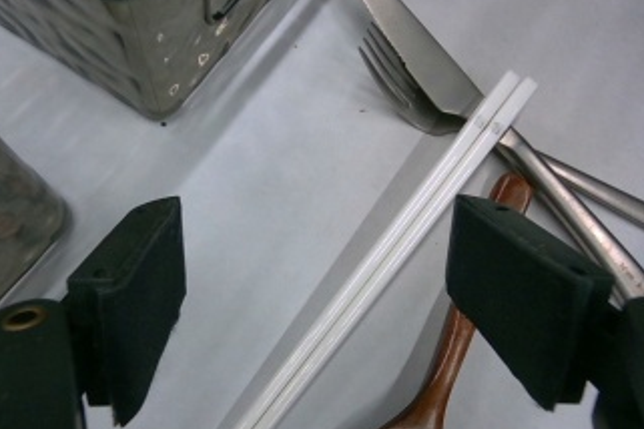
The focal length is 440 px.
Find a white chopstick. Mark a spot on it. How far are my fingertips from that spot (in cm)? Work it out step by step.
Where the fingertips would meet: at (322, 219), depth ≈ 11.2 cm
White chopstick: at (500, 109), depth ≈ 18.6 cm
Ahead = object depth − fingertip depth = 18.6 − 11.2 = 7.4 cm
Right of the fingertips ≈ 8.4 cm
Down from the fingertips ≈ -4.3 cm
Straight-line distance = √(ahead² + right² + down²) = √(7.4² + 8.4² + (-4.3)²) = 12.0 cm
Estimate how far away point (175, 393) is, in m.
0.157
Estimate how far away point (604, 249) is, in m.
0.187
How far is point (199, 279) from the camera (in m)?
0.170
